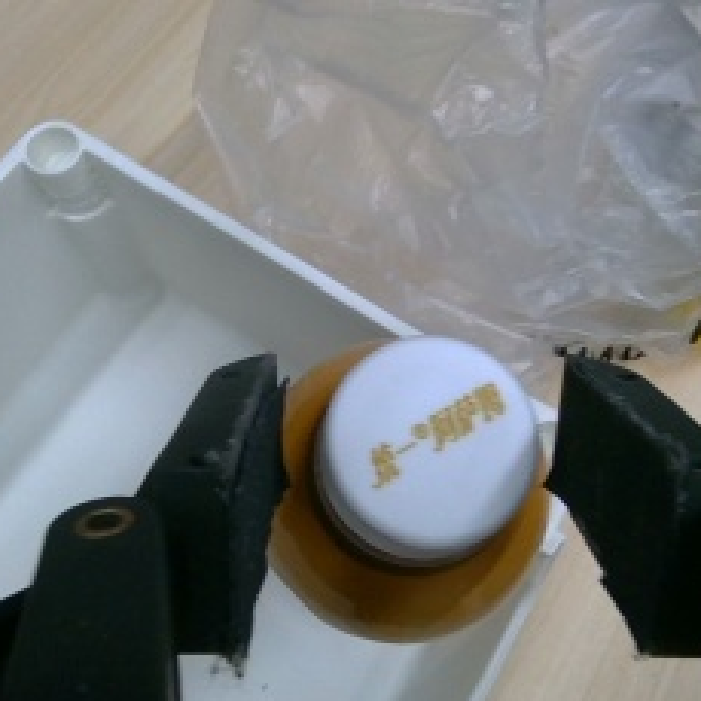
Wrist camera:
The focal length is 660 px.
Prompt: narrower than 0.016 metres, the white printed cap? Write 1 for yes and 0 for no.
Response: 0

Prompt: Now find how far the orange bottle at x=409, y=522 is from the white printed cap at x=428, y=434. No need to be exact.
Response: 0.01 metres

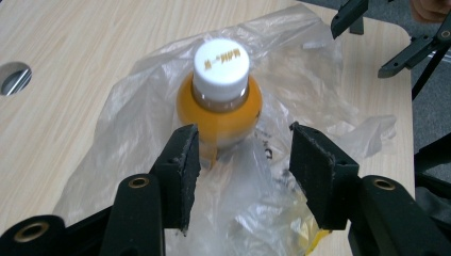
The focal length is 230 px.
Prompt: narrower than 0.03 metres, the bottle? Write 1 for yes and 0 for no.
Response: 0

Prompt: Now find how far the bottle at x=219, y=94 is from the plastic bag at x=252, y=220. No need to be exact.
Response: 0.11 metres

